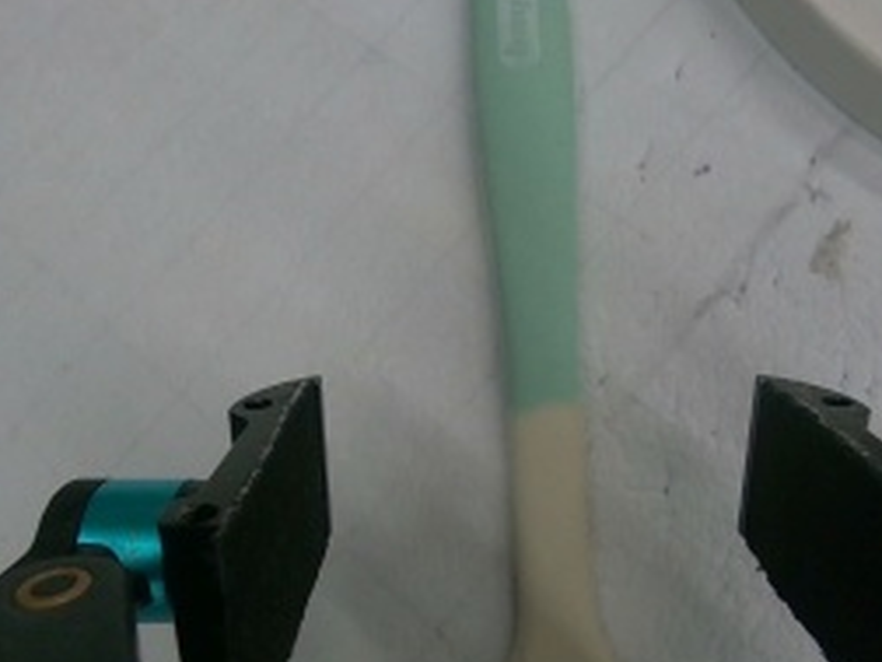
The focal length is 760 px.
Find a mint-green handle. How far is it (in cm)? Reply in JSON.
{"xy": [523, 26], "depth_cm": 14.2}
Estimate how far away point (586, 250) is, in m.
0.130
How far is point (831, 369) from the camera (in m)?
0.121
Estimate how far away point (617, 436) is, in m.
0.122
